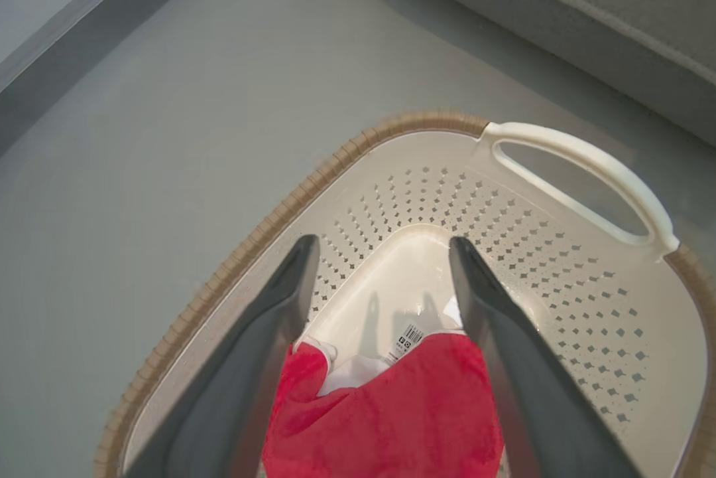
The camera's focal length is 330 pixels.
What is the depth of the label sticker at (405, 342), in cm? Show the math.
Actual size: about 4.2 cm
Edge pixels: (388, 364), (418, 327)
Size in pixels = sqrt((418 - 388)^2 + (364 - 327)^2) = 48 px
Distance = focal length * actual size / size in pixels = 330 * 4.2 / 48 = 28.9 cm
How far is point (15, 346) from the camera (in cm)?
31.9
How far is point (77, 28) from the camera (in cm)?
36.7
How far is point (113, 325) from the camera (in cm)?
32.0
